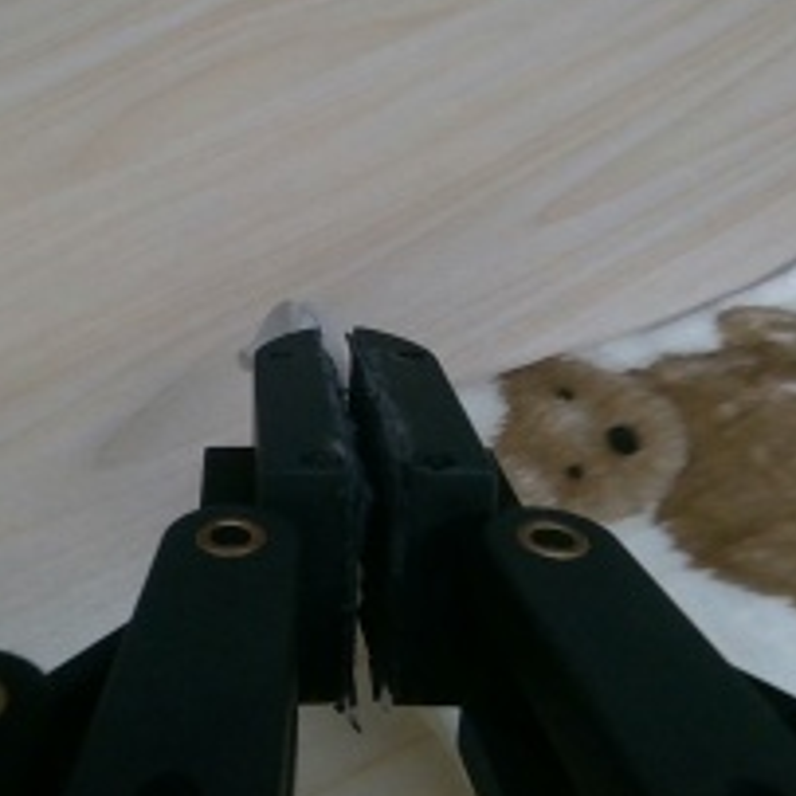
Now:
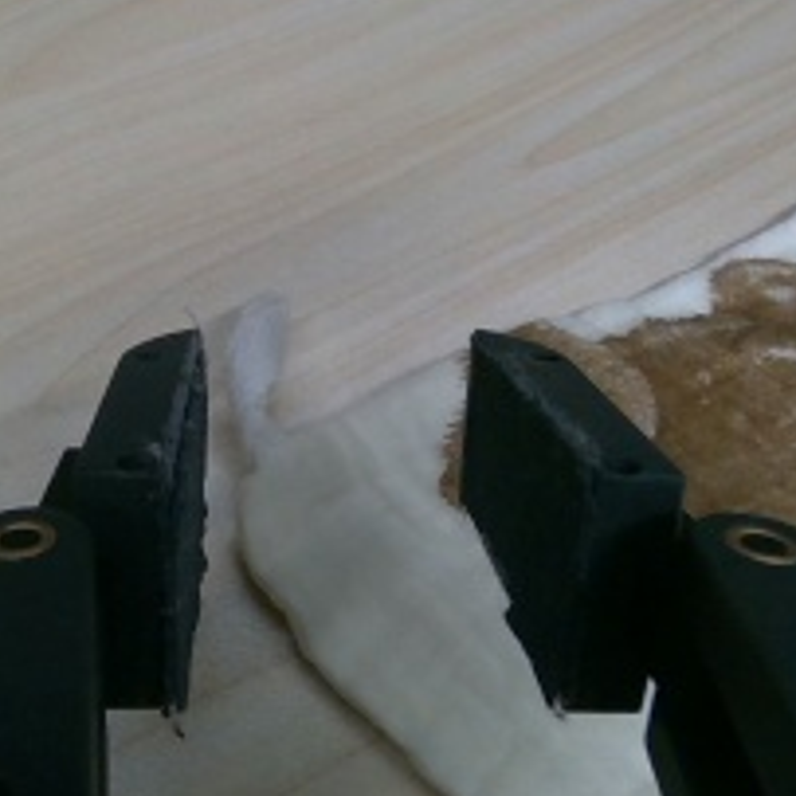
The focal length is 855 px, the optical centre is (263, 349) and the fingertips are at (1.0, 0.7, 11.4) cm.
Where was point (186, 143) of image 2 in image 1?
[224, 216]
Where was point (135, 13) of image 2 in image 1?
[179, 96]
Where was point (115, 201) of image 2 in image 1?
[162, 273]
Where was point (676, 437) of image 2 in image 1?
[702, 468]
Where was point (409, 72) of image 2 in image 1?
[429, 136]
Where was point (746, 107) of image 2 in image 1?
[754, 156]
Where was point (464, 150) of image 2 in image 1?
[478, 210]
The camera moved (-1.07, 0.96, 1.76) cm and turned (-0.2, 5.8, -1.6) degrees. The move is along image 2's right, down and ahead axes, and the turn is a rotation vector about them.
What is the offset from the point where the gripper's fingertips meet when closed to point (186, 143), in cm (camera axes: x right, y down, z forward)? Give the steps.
Match in image 1: (224, 216)
Lens distortion: small
With the camera's turn undone = (224, 216) rotated by (0.2, -5.8, 1.6) degrees = (140, 209)
Parallax in y = 209 - 143 = 66 px
Pixels from centre = 209 - 349 = -140 px
Depth = (focal length × move down - pixels from centre × move ahead) / parallax = (855 × 0.96 - (-140) × 1.76) / 66 = (820.8 - (-246.4)) / 66 = 1067.2 / 66 = 16.2 cm
Right of the camera = (x - centre x) × depth / focal length = (186 - 263) × 16.2 / 855 = -1.5 cm
Down from the camera = (y - centre y) × depth / focal length = (143 - 349) × 16.2 / 855 = -3.9 cm
Offset = (right, down, depth) - fingertips = (-1.5, -3.9, 16.2) - (1.0, 0.7, 11.4) = (-2.5, -4.6, 4.8) cm
Between the fingers? no
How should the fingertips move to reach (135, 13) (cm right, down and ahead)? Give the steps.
Match in image 1: (179, 96)
Lens distortion: small
With the camera's turn undone = (179, 96) rotated by (0.2, -5.8, 1.6) degrees = (98, 85)
Parallax in y = 85 - 13 = 72 px
Pixels from centre = 85 - 349 = -264 px
Depth = (focal length × move down - pixels from centre × move ahead) / parallax = (855 × 0.96 - (-264) × 1.76) / 72 = (820.8 - (-464.64)) / 72 = 1285.44 / 72 = 17.9 cm
Right of the camera = (x - centre x) × depth / focal length = (135 - 263) × 17.9 / 855 = -2.7 cm
Down from the camera = (y - centre y) × depth / focal length = (13 - 349) × 17.9 / 855 = -7.0 cm
Offset = (right, down, depth) - fingertips = (-2.7, -7.0, 17.9) - (1.0, 0.7, 11.4) = (-3.7, -7.7, 6.5) cm
Between the fingers? no
